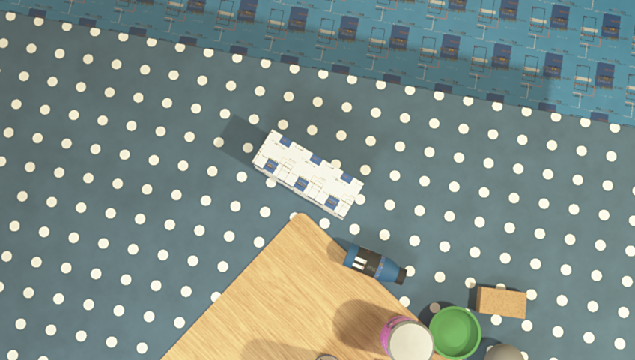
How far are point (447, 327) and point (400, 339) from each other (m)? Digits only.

0.14

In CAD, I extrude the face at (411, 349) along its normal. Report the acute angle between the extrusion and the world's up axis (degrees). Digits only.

0

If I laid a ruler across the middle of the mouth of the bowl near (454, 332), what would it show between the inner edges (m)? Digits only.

0.08

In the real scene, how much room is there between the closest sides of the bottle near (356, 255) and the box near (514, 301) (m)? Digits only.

0.13

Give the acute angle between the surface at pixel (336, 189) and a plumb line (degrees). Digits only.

90

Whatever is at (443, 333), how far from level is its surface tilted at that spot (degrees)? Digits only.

0

